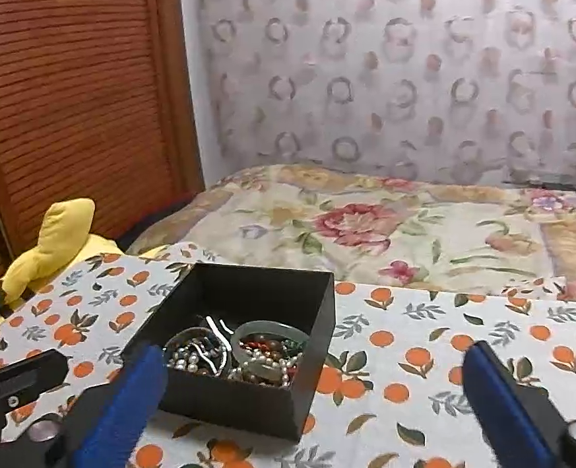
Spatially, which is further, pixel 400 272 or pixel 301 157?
pixel 301 157

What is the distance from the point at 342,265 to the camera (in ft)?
3.19

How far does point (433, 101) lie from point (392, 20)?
468 mm

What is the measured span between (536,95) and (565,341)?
1.88 m

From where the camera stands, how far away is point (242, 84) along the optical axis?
222.4cm

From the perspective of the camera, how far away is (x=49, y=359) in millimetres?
159

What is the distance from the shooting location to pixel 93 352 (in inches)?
13.80

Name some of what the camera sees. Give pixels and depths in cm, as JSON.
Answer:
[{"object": "bed", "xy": [382, 222], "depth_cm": 117.6}]

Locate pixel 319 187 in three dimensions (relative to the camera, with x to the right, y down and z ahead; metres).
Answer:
(0.111, -0.166, 1.455)

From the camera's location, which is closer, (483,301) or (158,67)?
(483,301)

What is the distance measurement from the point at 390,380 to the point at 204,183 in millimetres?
2328

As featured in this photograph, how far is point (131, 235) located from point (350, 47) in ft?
4.83

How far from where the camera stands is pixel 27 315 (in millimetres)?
408

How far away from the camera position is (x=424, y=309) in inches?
14.20

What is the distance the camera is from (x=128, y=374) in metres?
0.09

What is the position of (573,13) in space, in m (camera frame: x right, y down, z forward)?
(1.373, -1.093, 1.400)

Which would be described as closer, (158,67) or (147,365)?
(147,365)

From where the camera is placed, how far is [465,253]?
977 mm
